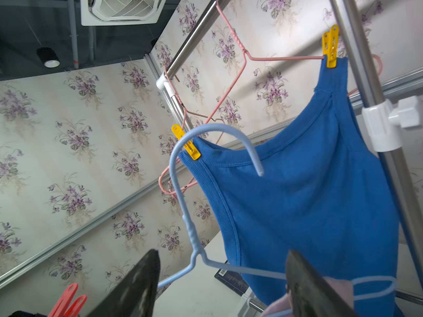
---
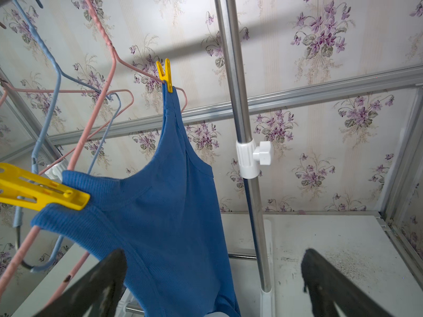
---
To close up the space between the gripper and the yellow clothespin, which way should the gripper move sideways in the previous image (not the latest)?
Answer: right
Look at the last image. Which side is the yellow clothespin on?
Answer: left
